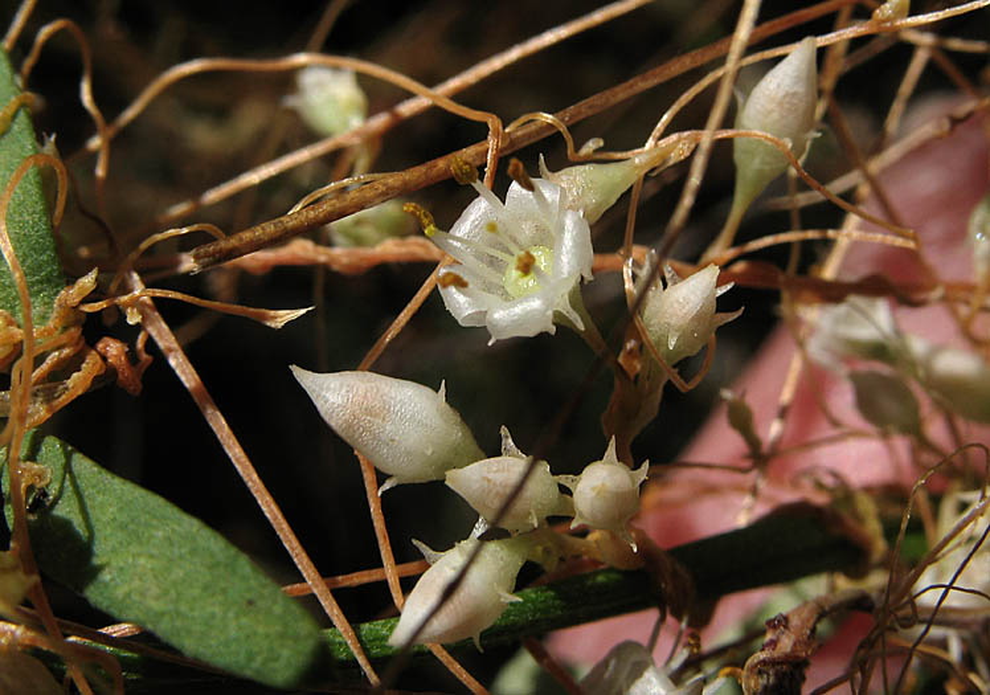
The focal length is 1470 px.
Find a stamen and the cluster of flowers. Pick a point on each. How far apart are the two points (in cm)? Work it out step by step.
Stamen: at (469, 256), depth ≈ 3.2 cm
Cluster of flowers: at (515, 303), depth ≈ 3.1 cm
Gap in the image plane ≈ 0.1 cm
Depth gap = 3.2 - 3.1 = 0.1 cm
Distance = √(gap in the image plane² + depth gap²) = √(0.1² + 0.1²) = 0.1 cm
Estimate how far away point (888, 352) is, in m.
0.040
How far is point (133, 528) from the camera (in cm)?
2.9
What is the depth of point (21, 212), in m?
0.032
